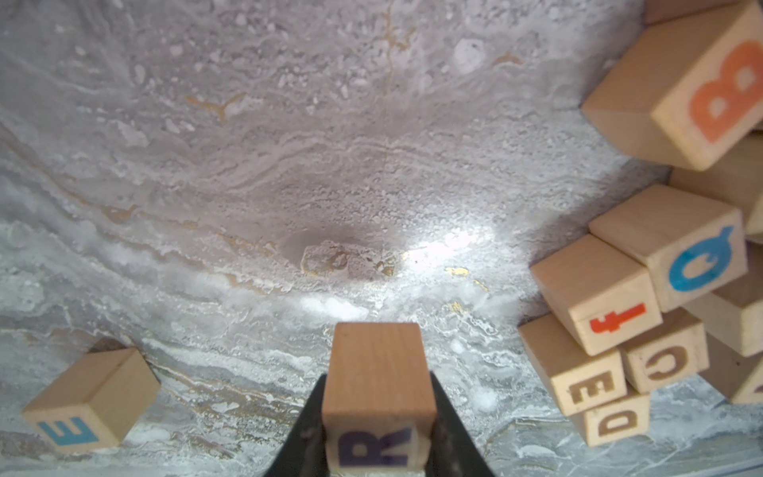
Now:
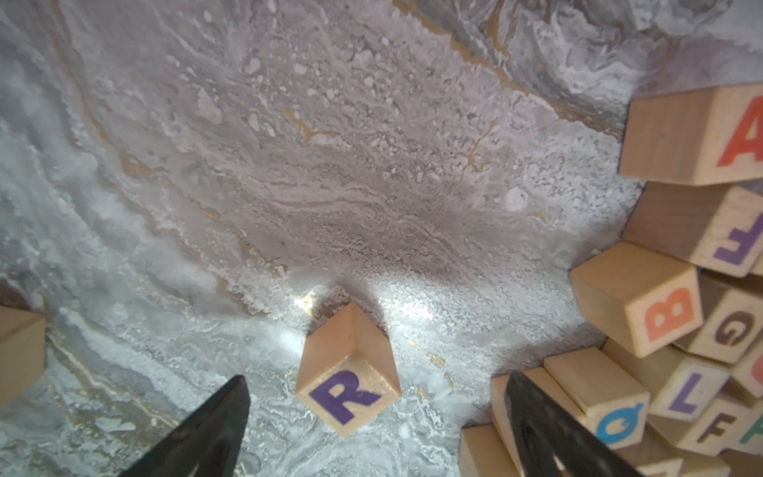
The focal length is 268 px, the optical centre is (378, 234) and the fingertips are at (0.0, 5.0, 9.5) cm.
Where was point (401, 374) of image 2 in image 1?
[428, 296]
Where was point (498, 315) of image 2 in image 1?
[508, 199]
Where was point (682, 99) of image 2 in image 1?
out of view
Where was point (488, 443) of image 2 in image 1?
[547, 333]
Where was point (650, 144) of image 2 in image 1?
out of view
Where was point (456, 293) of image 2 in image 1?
[446, 196]
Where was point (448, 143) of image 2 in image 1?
[356, 34]
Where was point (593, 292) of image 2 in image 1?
[617, 116]
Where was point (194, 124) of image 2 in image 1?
[132, 156]
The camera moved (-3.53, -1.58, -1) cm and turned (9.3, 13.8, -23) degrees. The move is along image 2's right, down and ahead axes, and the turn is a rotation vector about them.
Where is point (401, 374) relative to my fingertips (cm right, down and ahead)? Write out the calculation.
Match in image 1: (428, 296)
Lens distortion: small
Corrected for the turn = (428, 296) rotated by (-9.3, -13.8, 23) degrees = (327, 345)
Parallax in x = 327 − 401 = -74 px
Pixels from centre = 327 − 378 = -51 px
Depth = (focal length × move right − pixels from centre × move ahead) ÷ parallax = (268 × (-3.53) − (-51) × (-1)) ÷ (-74) = (-946.04 − 51) ÷ (-74) = -997.04 ÷ (-74) = 13.5 cm
Right of the camera ≈ 1.2 cm
Down from the camera ≈ 6.6 cm
From the fingertips = (right, down, depth) − fingertips = (1.2, 6.6, 13.5) − (0.0, 5.0, 9.5) = (1.2, 1.6, 4.0) cm
Between the fingers? no
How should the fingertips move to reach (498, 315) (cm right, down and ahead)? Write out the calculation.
Match in image 1: (508, 199)
Lens distortion: small
Corrected for the turn = (508, 199) rotated by (-9.3, -13.8, 23) degrees = (432, 280)
Parallax in x = 432 − 498 = -66 px
Pixels from centre = 432 − 378 = 54 px
Depth = (focal length × move right − pixels from centre × move ahead) ÷ parallax = (268 × (-3.53) − 54 × (-1)) ÷ (-66) = (-946.04 − (-54)) ÷ (-66) = -892.04 ÷ (-66) = 13.5 cm
Right of the camera ≈ 6.1 cm
Down from the camera ≈ 3.8 cm
From the fingertips = (right, down, depth) − fingertips = (6.1, 3.8, 13.5) − (0.0, 5.0, 9.5) = (6.1, -1.2, 4.0) cm
Between the fingers? no
